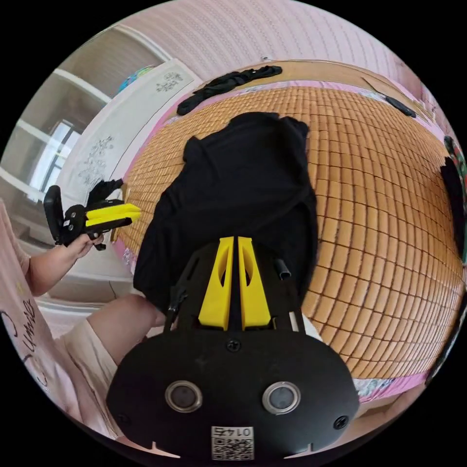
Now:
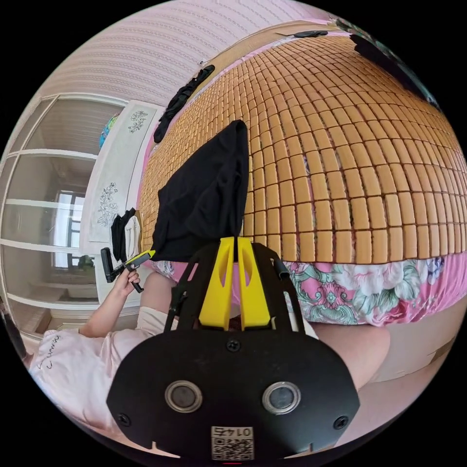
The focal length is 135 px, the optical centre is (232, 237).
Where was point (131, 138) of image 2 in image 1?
[153, 96]
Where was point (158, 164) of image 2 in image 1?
[171, 141]
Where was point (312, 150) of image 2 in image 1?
[375, 278]
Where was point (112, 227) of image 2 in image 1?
[91, 191]
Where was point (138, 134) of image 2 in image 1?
[162, 96]
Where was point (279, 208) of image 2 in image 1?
[323, 321]
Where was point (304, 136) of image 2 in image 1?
[378, 258]
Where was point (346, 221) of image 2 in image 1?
[361, 349]
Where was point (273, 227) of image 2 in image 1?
hidden
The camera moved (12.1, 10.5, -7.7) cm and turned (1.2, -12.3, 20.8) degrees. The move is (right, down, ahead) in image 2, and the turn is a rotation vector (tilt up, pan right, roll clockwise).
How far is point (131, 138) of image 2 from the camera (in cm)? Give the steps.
In image 1: (153, 96)
Lens distortion: too large to triangulate
Depth by eye ≈ 92.6 cm
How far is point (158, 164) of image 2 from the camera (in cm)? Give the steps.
In image 1: (171, 141)
Lens distortion: too large to triangulate
Depth by eye ≈ 67.3 cm
